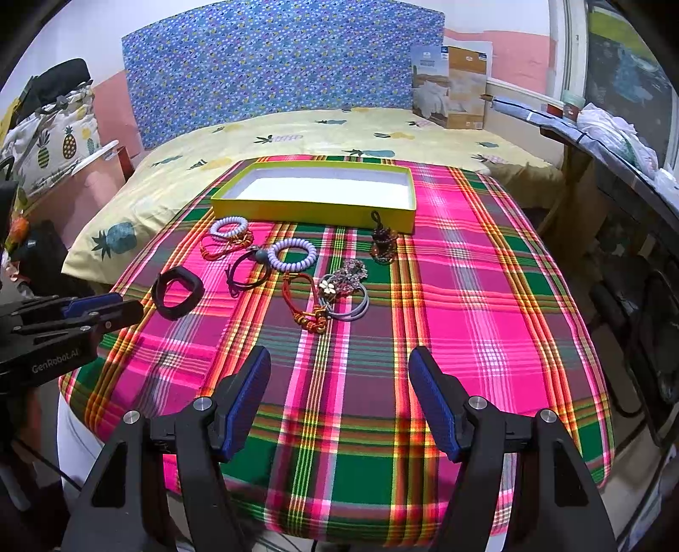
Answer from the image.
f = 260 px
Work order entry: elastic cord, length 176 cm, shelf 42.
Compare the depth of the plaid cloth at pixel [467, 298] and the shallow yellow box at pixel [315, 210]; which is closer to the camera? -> plaid cloth
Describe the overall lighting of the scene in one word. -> Bright
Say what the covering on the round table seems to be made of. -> It seems to be made of woven fabric.
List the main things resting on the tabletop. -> Shallow box, hair ties and bracelets
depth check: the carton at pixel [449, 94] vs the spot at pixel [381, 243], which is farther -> carton
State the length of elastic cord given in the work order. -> The elastic cord is 176 cm long.
